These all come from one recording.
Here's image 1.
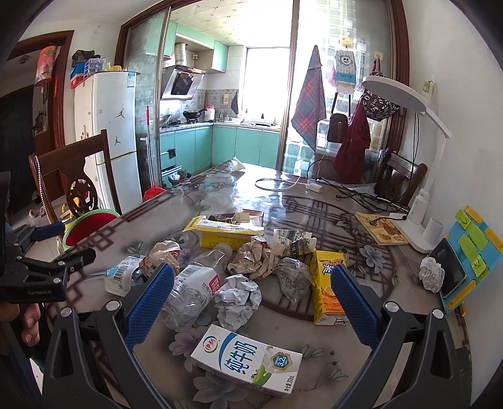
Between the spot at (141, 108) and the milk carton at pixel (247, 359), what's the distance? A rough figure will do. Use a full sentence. A string stretched from the spot at (141, 108) to the milk carton at pixel (247, 359) would measure 2143mm.
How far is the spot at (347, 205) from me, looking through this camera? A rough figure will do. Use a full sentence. Measured from the camera, the spot at (347, 205) is 599mm away.
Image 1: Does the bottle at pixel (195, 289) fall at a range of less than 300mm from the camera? Yes.
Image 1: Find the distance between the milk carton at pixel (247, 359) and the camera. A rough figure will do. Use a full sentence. Measured from the camera, the milk carton at pixel (247, 359) is 157mm away.
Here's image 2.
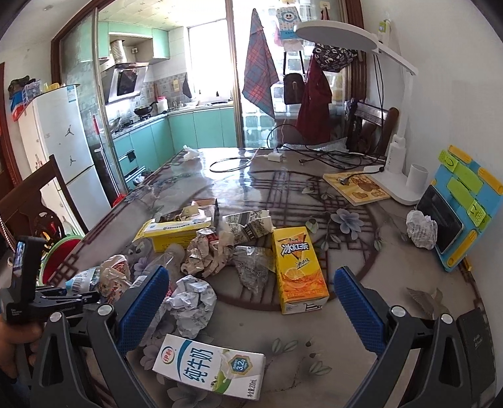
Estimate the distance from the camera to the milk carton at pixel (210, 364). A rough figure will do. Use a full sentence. Seen from the camera, the milk carton at pixel (210, 364) lies at a depth of 150mm.
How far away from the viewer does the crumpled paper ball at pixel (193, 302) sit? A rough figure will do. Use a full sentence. The distance from the camera to the crumpled paper ball at pixel (193, 302) is 211mm.
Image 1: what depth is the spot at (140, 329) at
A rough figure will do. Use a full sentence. The spot at (140, 329) lies at roughly 64mm from the camera.
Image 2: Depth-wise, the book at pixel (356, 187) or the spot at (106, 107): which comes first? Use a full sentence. Of the book at pixel (356, 187) and the spot at (106, 107), nearest the camera position is the book at pixel (356, 187).
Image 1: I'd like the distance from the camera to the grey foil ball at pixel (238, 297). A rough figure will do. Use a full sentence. The range from the camera to the grey foil ball at pixel (238, 297) is 217mm.
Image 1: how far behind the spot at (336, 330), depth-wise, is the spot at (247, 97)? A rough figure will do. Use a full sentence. The spot at (247, 97) is farther from the camera than the spot at (336, 330) by 2707mm.
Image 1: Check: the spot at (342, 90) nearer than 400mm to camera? No.
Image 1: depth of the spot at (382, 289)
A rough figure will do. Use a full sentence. The distance between the camera and the spot at (382, 289) comes out to 287mm.
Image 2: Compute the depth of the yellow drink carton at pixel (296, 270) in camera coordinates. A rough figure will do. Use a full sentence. The depth of the yellow drink carton at pixel (296, 270) is 250mm.
